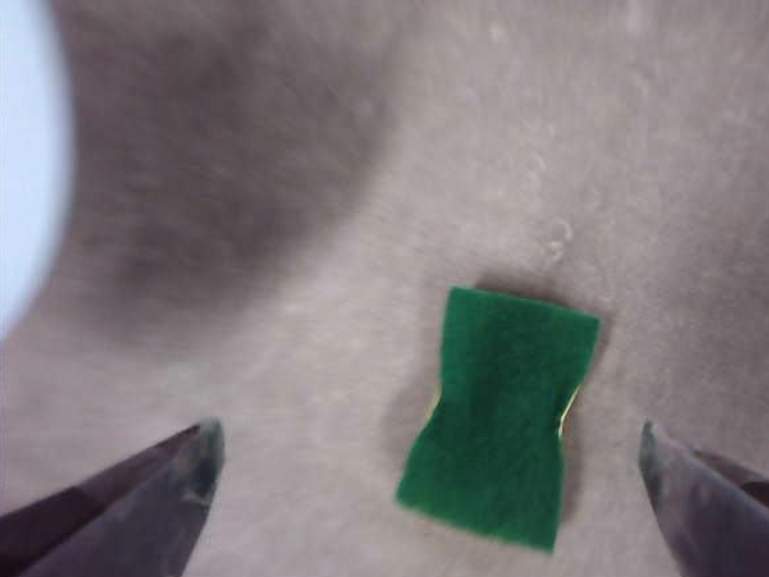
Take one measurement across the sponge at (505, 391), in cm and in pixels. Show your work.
Actual size ≈ 9.8 cm
Opposite edges: (472, 531), (528, 300)
Size in the image = sqrt((528 - 472)^2 + (531 - 300)^2) = 238 px
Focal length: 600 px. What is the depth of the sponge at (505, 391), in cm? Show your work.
Depth = focal length * actual size / size in the image = 600 * 9.8 / 238 = 24.7 cm
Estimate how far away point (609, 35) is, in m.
0.33
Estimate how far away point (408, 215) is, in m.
0.31
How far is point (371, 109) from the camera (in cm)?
32.9
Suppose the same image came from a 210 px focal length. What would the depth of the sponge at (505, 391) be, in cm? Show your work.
Depth = focal length * actual size / size in the image = 210 * 9.8 / 238 = 8.6 cm
